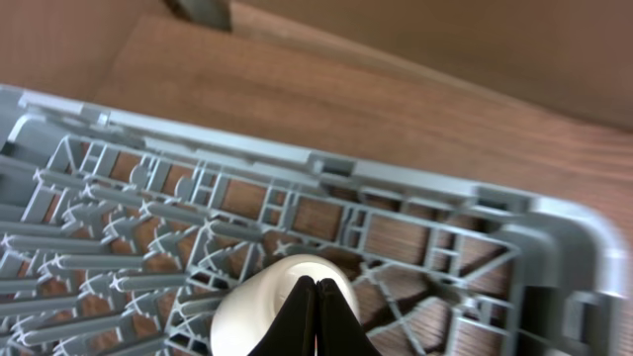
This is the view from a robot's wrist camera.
Q1. From this vantage point, how far off is point column 494, row 129? Give it in meters. Number only.
A1. 0.281

Q2. Tell me the distance from the viewpoint to point column 34, row 59. Give it in meters. Number only.
A2. 0.340

Q3. Depth-wise, which is further back, point column 528, row 170 or point column 56, row 37?
A3. point column 56, row 37

Q4. Q: distance between point column 464, row 53 and point column 494, row 129? Give it in meters. Number only.
A4. 0.072

Q5. Along the viewing direction, how far away is point column 288, row 225? Give it in meters. Number only.
A5. 0.281

Q6. Assess if point column 618, row 318 is at a larger distance from the camera than point column 464, row 53.
A6. no

Q7. Measure the straight-line distance from point column 56, row 37 to point column 618, row 318. Give it in meters. Number only.
A7. 0.519

